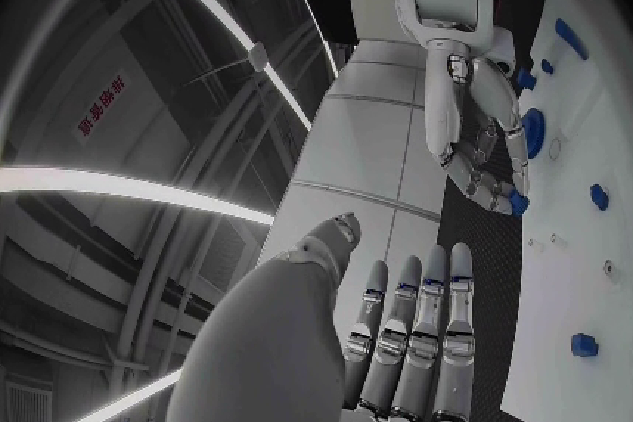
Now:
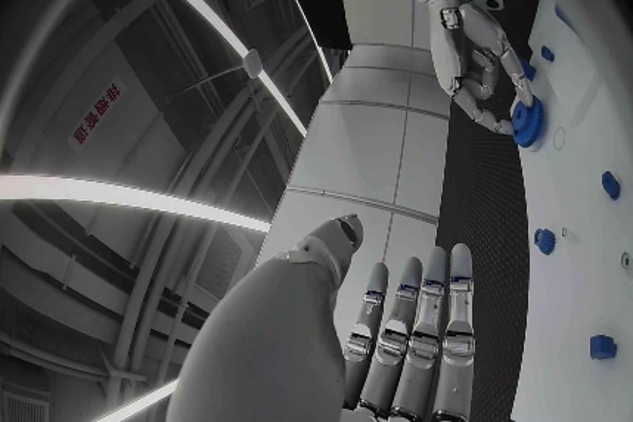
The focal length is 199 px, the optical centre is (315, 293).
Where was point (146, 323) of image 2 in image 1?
[150, 314]
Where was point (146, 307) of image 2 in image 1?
[150, 298]
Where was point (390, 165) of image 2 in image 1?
[394, 162]
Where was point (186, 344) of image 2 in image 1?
[189, 335]
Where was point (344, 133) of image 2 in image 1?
[349, 128]
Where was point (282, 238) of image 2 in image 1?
[285, 232]
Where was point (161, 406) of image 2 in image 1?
[163, 396]
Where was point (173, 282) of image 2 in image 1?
[176, 273]
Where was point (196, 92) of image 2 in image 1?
[201, 84]
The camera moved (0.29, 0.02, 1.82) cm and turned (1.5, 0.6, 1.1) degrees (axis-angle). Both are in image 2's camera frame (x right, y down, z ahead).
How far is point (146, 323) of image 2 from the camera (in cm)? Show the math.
In image 1: (150, 314)
Lens distortion: too large to triangulate
Estimated depth ≈ 161.6 cm
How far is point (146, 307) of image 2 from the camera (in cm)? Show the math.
In image 1: (150, 298)
Lens distortion: too large to triangulate
Estimated depth ≈ 162.6 cm
